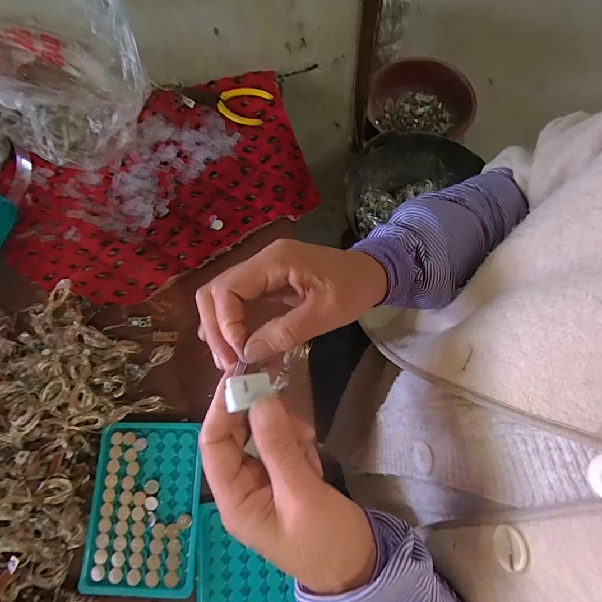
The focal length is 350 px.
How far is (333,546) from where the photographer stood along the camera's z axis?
0.192m

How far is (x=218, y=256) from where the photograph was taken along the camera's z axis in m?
0.384

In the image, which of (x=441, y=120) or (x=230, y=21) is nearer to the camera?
(x=230, y=21)

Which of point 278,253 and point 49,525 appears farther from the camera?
point 49,525

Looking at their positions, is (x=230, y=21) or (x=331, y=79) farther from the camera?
(x=331, y=79)

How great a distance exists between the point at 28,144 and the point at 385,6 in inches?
51.91

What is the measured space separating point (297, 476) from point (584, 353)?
169 millimetres

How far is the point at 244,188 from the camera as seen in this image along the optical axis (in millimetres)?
404

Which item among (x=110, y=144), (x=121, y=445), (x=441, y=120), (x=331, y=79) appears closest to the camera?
(x=121, y=445)

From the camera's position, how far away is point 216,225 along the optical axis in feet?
1.271

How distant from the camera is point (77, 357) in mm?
321

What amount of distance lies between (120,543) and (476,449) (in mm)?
298

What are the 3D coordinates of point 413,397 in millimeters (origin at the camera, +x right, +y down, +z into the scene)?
(97, 82, 303)

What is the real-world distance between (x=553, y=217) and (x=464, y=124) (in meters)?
1.242

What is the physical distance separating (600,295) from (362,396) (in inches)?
11.69

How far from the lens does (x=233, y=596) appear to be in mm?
292

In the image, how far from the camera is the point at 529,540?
0.640ft

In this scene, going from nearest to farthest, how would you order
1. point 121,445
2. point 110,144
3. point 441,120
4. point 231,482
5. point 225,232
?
1. point 231,482
2. point 121,445
3. point 225,232
4. point 110,144
5. point 441,120

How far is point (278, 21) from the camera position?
0.402 metres

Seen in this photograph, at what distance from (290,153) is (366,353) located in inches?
10.43

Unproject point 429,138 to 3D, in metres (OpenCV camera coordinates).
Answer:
(0.370, -0.468, 1.016)

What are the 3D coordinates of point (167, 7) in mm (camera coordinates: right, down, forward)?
(-142, -312, 376)

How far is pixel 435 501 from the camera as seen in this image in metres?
0.291
